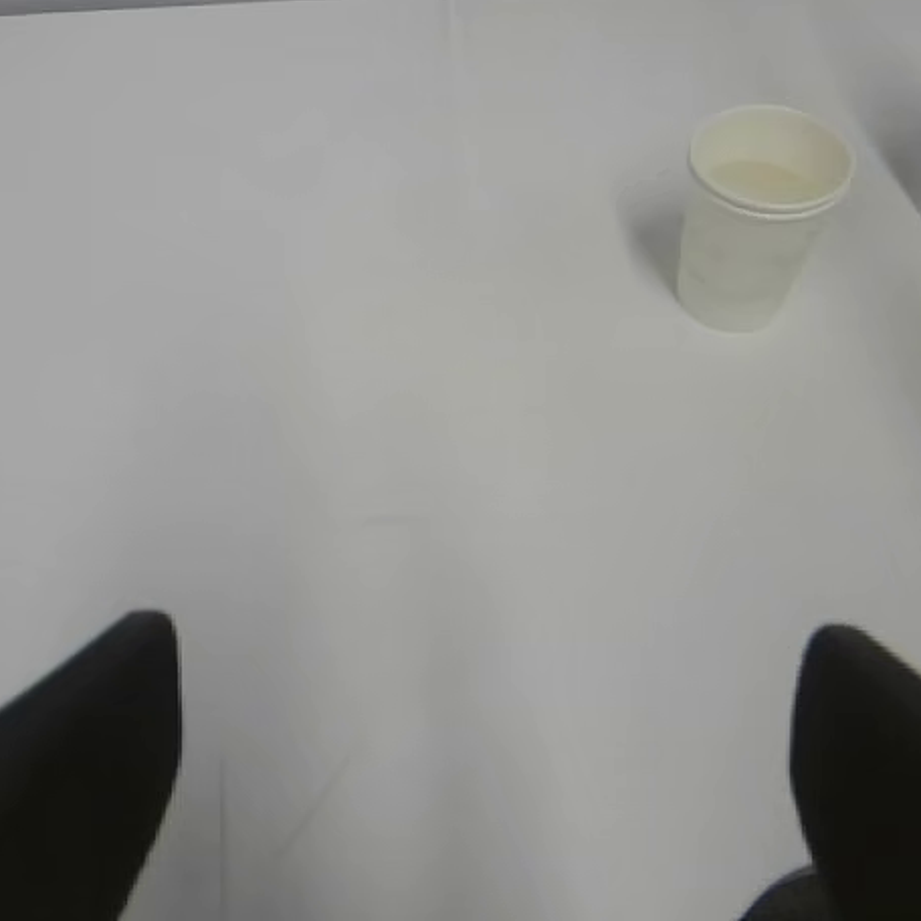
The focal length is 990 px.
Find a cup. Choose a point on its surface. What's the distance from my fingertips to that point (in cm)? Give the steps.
Where the fingertips would meet: at (497, 664), depth ≈ 12.0 cm
Cup: at (772, 168), depth ≈ 44.2 cm
Ahead = object depth - fingertip depth = 44.2 - 12.0 = 32.2 cm
Right of the fingertips ≈ 12.8 cm
Down from the fingertips ≈ -13.6 cm
Total distance = √(ahead² + right² + down²) = √(32.2² + 12.8² + (-13.6)²) = 37.2 cm
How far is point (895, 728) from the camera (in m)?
0.095
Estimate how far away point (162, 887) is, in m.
0.307
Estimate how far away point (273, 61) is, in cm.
61.5
